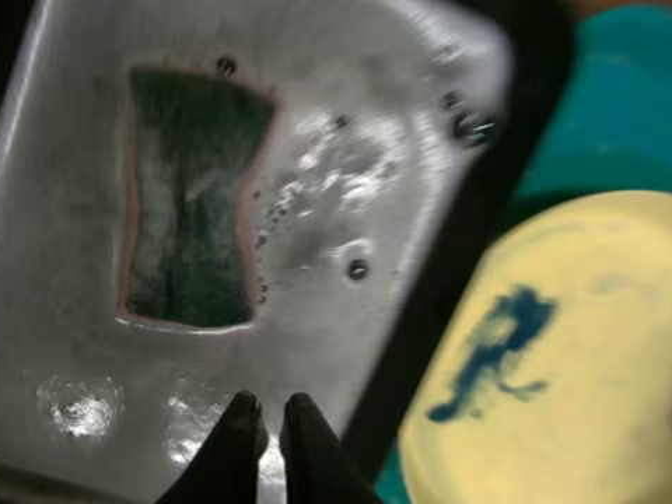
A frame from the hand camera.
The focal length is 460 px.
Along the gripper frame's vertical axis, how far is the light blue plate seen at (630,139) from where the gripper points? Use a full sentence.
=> The gripper's vertical error to the light blue plate seen at (630,139), expressed in its own frame, is 3.0 centimeters up.
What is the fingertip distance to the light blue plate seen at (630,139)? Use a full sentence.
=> The Euclidean distance from the gripper fingertips to the light blue plate seen at (630,139) is 20.9 centimeters.
